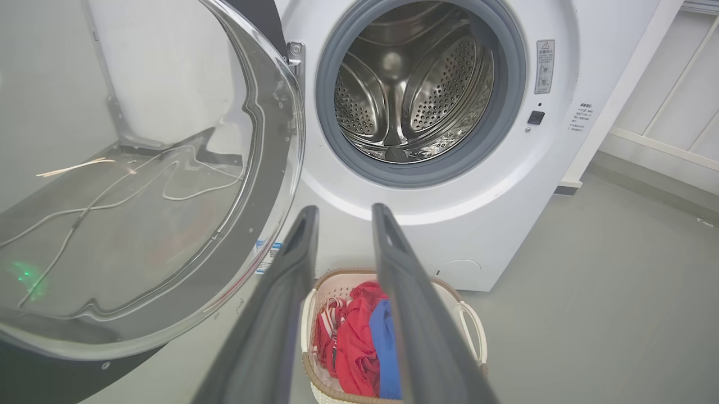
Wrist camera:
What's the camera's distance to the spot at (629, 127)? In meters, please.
1.443 meters
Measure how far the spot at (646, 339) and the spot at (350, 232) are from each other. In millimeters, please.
834 millimeters
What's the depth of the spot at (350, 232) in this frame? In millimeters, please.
598 millimeters
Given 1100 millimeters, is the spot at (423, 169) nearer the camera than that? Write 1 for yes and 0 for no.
1
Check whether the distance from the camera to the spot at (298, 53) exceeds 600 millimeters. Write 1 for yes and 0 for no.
0
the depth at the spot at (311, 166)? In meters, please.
0.525 meters
